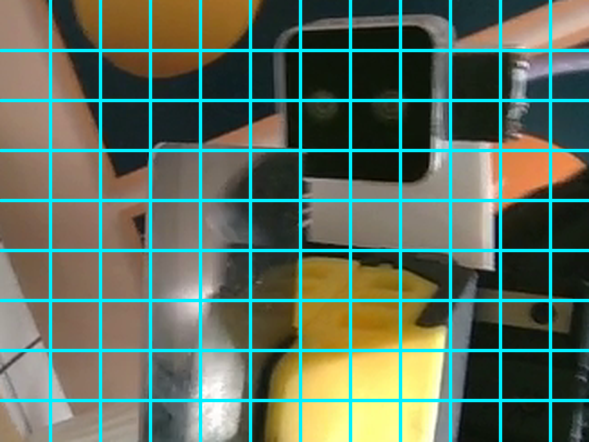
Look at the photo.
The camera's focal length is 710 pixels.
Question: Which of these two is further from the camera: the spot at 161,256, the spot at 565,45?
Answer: Between the spot at 161,256 and the spot at 565,45, the more distant from the lens is the spot at 565,45.

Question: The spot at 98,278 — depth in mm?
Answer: Seen from the camera, the spot at 98,278 lies at a depth of 699 mm.

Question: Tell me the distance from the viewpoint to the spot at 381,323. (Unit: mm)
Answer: The distance from the camera to the spot at 381,323 is 139 mm.

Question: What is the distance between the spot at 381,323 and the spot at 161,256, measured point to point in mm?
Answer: The distance of the spot at 381,323 from the spot at 161,256 is about 64 mm.

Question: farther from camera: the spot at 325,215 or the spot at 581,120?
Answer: Ranking the spot at 325,215 and the spot at 581,120 by depth, the farther comes out as the spot at 581,120.

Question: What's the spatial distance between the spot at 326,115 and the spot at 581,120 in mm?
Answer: The distance separating the spot at 326,115 and the spot at 581,120 is roughly 533 mm.

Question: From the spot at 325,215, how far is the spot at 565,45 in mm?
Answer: The distance separating the spot at 325,215 and the spot at 565,45 is roughly 551 mm.

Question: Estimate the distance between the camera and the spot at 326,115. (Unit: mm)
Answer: The spot at 326,115 appears at a camera distance of 198 mm.

